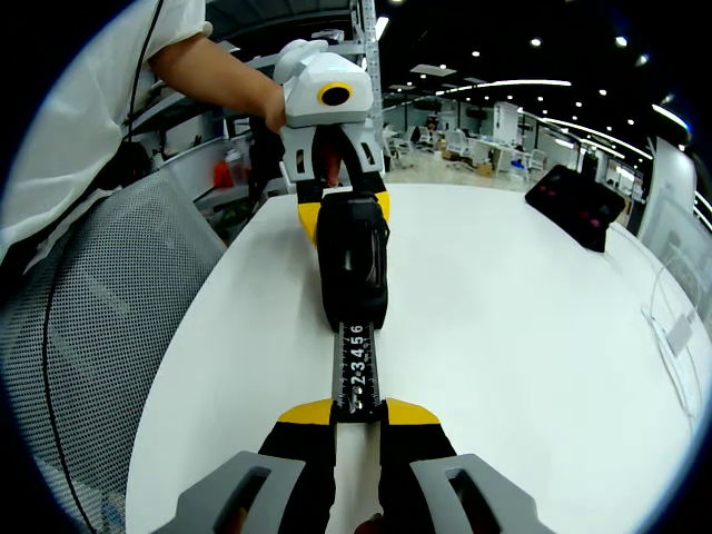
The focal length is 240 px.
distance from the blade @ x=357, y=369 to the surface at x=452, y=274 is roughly five inches
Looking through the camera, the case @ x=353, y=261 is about six inches away.
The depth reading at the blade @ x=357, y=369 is five inches.
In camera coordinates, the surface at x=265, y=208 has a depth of fifteen inches.
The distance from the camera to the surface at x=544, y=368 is five inches.
